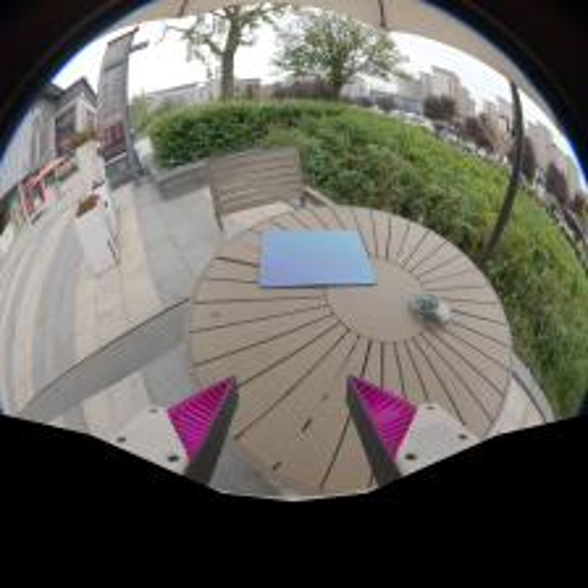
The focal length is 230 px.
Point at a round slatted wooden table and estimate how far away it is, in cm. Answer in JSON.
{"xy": [290, 355], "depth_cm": 38.5}
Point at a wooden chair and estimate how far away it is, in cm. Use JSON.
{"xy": [255, 185], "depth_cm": 103.5}
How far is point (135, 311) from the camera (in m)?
1.354
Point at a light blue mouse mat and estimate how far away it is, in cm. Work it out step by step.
Pixel: (318, 255)
Edges: (261, 259), (368, 259)
Size in the image = 368 - 261 = 107 px
Physical size ≈ 26.5 cm
Distance = focal length × physical size / size in the image = 230 × 26.5 / 107 = 57.0 cm
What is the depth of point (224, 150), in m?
2.809
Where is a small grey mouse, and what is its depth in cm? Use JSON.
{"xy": [431, 311], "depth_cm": 41.2}
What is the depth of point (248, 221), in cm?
208.3
